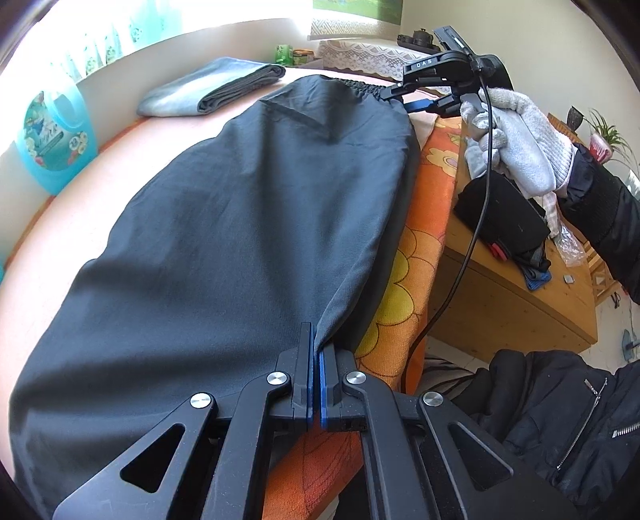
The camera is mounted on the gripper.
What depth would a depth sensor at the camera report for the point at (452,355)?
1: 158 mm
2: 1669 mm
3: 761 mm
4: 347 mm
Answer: 3
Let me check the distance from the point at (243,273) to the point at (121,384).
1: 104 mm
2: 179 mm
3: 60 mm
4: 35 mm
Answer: 1
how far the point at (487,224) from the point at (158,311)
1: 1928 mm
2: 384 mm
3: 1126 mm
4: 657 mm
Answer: 4
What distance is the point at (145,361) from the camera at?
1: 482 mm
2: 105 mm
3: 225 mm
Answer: 2
